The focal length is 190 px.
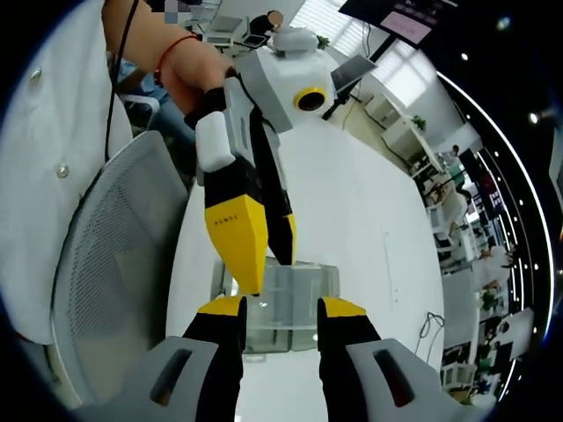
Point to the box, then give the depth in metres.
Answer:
(298,299), 0.303 metres

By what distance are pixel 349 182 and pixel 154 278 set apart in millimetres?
594

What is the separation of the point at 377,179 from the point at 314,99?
0.70 meters

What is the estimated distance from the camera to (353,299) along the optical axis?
0.39 m

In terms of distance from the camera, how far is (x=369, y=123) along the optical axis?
344.5 centimetres

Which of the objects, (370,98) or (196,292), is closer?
(196,292)

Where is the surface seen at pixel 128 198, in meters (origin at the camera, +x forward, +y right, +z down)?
(0.184, -0.202, -0.023)

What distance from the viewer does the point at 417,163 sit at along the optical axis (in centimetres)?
334.6

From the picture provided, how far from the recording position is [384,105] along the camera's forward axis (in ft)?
11.19

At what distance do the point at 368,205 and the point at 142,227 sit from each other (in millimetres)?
616

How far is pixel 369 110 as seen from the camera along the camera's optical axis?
146.36 inches

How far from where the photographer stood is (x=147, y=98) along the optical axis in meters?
0.55

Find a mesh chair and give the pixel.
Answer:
(113, 264)

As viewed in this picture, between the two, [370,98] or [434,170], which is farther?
[370,98]

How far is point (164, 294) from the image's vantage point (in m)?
0.25

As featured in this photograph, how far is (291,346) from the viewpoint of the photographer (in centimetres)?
24.7

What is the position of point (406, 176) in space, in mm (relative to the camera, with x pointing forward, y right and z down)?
(974, 795, -249)

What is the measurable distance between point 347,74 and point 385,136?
3379mm
